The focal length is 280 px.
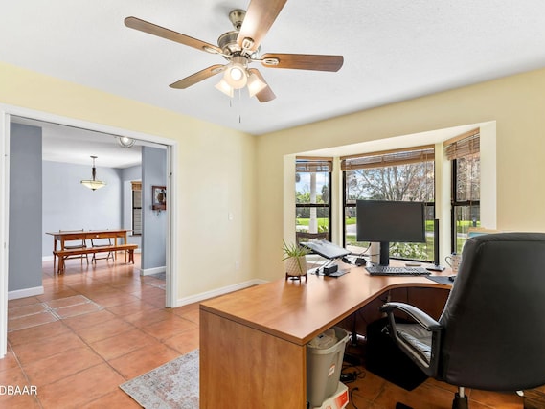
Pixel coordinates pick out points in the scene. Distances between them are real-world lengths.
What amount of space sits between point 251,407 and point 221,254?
2969 mm

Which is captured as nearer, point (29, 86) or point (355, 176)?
point (29, 86)

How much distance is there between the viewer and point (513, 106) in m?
2.50

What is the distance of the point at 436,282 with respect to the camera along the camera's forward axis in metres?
2.09

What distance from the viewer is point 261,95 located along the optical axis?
2256mm

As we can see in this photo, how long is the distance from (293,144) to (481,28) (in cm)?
259

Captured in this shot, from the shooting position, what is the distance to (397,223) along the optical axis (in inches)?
99.9

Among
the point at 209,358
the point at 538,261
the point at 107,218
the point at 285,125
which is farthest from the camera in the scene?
the point at 107,218

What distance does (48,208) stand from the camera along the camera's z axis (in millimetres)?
7089

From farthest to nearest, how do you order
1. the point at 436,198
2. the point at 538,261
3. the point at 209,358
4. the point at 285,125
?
1. the point at 285,125
2. the point at 436,198
3. the point at 209,358
4. the point at 538,261

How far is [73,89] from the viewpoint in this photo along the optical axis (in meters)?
2.71

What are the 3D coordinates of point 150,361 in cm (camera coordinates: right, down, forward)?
(-104, 134, 234)

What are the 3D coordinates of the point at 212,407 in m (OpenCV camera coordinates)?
(-0.32, 1.06, 1.44)

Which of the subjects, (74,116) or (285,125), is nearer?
(74,116)

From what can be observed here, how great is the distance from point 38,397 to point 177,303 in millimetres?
1758

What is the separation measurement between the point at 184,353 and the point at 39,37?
276 cm

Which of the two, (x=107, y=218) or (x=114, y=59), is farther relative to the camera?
(x=107, y=218)

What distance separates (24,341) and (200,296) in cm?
186

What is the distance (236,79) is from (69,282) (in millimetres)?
5015

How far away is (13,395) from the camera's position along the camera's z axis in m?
1.88

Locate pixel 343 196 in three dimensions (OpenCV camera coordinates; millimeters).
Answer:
(1090, -119, 4308)

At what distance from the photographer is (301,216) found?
14.7ft

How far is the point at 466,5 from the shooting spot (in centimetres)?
166
